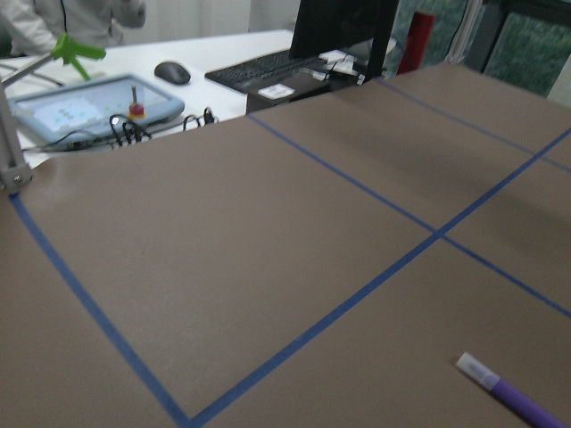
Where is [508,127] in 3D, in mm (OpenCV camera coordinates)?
(471, -186, 876)

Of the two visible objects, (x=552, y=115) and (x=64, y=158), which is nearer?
(x=64, y=158)

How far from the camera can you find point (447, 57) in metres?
1.21

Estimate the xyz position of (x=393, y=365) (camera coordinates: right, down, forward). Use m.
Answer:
(0.101, 0.139, 0.386)

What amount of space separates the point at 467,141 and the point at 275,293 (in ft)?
1.82

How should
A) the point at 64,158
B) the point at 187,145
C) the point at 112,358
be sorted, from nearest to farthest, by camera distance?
the point at 112,358, the point at 64,158, the point at 187,145

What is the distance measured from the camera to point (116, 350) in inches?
14.03

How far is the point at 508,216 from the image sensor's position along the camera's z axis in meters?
0.61

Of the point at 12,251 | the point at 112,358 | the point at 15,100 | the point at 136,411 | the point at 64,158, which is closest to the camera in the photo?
the point at 136,411

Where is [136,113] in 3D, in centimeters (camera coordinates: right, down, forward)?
(-29.4, -20.2, 82.0)

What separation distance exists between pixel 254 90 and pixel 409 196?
0.49 meters

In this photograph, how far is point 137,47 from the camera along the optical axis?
123.6cm

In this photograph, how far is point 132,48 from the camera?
122.3 centimetres

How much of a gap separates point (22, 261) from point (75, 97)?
22.18 inches

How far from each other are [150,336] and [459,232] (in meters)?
0.41

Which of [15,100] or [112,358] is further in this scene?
[15,100]

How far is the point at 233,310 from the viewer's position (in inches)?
16.01

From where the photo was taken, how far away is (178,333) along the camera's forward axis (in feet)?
1.24

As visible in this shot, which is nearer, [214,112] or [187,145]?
[187,145]

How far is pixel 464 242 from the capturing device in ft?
1.80

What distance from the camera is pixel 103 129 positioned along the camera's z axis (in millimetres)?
774

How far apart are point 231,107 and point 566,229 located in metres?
0.73

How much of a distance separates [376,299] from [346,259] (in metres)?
0.06
